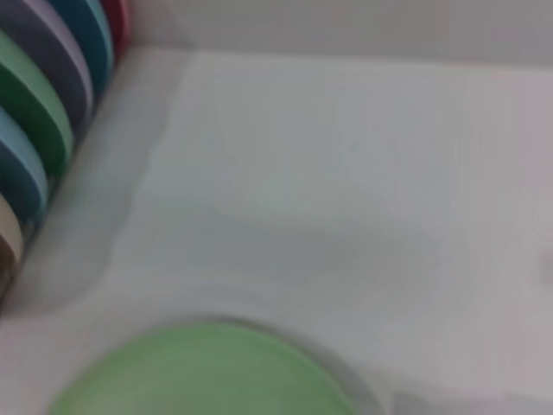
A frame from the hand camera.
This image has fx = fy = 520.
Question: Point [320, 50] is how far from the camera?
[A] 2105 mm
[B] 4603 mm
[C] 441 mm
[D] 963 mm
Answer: [C] 441 mm

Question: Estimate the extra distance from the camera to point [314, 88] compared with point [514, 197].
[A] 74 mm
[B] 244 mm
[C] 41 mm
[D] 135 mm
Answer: [A] 74 mm

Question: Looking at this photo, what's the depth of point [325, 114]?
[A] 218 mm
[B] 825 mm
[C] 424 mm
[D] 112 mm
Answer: [C] 424 mm

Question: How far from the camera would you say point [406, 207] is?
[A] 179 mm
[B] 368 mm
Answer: [B] 368 mm

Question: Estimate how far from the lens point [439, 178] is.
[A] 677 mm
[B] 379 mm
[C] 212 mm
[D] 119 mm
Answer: [B] 379 mm

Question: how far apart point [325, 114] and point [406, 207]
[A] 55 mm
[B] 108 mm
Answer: [B] 108 mm

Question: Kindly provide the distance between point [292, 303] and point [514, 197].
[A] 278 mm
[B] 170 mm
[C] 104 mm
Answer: [B] 170 mm

